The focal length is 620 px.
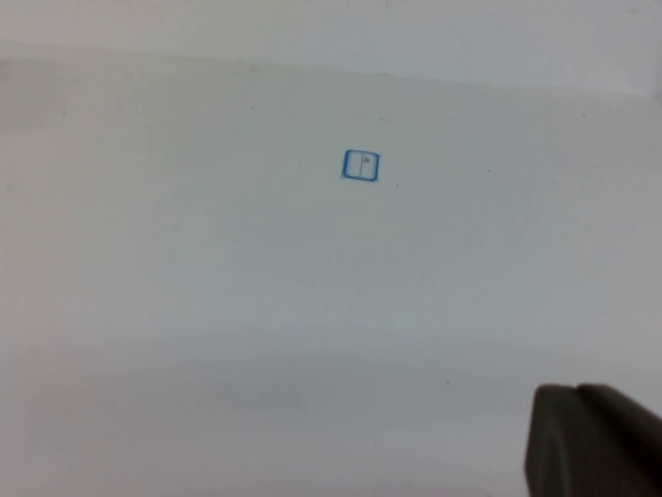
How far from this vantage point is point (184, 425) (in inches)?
9.63

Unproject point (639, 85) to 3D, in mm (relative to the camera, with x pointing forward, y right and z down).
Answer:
(494, 248, -134)

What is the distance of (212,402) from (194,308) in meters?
0.051

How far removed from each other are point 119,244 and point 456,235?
0.588 ft

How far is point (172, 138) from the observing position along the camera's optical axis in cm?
38.0

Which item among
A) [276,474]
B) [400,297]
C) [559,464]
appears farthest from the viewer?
[400,297]

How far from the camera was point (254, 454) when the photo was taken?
240 millimetres

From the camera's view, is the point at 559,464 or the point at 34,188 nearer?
the point at 559,464

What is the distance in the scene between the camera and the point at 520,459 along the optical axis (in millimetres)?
253

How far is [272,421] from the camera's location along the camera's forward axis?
0.250 m

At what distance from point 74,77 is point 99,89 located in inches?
0.87

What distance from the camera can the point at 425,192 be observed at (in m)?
0.375

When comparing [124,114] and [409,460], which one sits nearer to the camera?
[409,460]

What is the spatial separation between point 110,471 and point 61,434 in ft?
0.082

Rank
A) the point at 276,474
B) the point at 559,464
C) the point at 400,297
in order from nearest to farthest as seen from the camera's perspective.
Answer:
1. the point at 559,464
2. the point at 276,474
3. the point at 400,297

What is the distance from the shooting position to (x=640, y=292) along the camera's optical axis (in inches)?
13.17

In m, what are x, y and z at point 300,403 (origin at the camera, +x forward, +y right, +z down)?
(0.258, -0.009, 0.061)

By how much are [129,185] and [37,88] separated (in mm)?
116

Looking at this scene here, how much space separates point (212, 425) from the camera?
24.6 centimetres

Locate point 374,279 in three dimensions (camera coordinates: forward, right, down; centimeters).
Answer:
(31.6, 2.6, 1.2)

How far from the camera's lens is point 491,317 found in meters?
0.307

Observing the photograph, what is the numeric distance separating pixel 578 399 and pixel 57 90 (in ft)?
1.266
